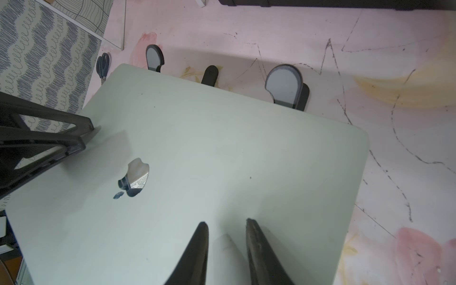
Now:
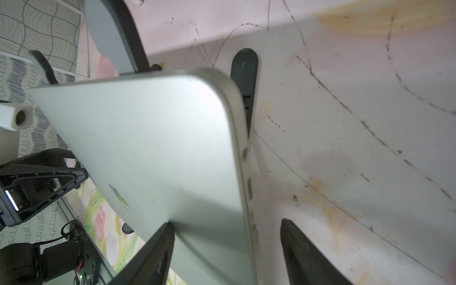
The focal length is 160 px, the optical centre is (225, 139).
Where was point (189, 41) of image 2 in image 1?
[251, 58]
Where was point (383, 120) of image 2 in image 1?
[381, 152]
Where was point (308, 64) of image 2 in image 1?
[344, 107]
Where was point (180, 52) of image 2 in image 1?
[240, 63]
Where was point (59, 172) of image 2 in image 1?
moved
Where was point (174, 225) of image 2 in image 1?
moved
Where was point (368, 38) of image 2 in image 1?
[382, 103]
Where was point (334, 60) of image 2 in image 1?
[360, 110]
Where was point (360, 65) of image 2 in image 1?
[375, 117]
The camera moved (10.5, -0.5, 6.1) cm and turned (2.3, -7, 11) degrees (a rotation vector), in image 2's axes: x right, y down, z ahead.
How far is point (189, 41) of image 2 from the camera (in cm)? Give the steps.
Match in image 1: (251, 58)
Lens distortion: small, but non-square pixels can throw off triangulation
Depth ≈ 22.2 cm
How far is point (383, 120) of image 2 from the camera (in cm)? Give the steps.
Match in image 1: (381, 152)
Lens distortion: small
With the camera's turn undone = (381, 152) rotated by (-2.3, 7, -11) degrees = (425, 124)
Shift in x = 425 - 383 = 42 px
Pixels from centre = 425 - 225 = 200 px
Depth = (focal length * move right - pixels from centre * move ahead) / shift = (160 * 10.5 - 200 * 6.1) / 42 = (1680 - 1220) / 42 = 460 / 42 = 11.0 cm
